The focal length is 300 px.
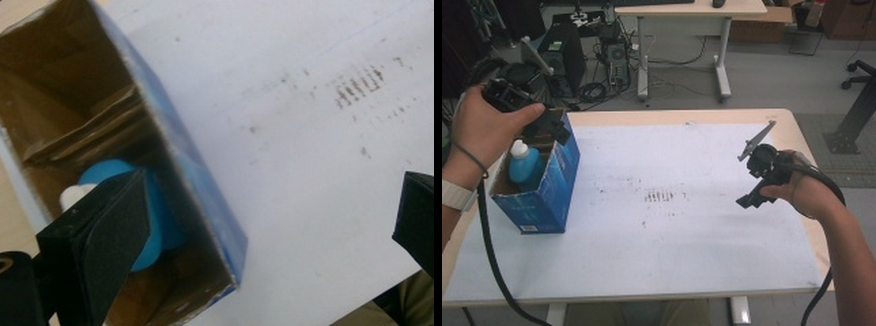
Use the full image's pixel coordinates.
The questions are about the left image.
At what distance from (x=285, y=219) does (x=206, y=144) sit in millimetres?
136

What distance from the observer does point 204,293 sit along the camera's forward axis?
23.1cm

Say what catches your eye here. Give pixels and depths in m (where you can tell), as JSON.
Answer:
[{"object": "bottle", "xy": [161, 225]}, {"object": "box", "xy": [209, 210], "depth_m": 0.222}]

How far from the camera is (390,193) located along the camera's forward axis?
0.353 meters

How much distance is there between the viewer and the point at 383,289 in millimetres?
345

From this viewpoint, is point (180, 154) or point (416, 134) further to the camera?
point (416, 134)

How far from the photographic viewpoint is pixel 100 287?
0.236ft

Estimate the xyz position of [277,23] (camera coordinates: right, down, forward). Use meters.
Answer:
(0.080, -0.184, 0.383)

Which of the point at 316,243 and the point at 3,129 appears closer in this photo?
the point at 3,129

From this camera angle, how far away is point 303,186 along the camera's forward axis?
14.30 inches

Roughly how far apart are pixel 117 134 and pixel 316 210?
0.807 feet

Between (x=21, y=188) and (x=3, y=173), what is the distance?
3.7 cm

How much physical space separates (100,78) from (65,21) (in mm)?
93

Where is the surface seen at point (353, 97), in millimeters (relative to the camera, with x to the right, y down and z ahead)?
(177, -85, 367)

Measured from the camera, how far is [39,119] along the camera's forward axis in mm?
274

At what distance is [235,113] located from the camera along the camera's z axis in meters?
0.378

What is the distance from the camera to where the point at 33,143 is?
0.243 m

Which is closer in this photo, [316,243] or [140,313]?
[140,313]
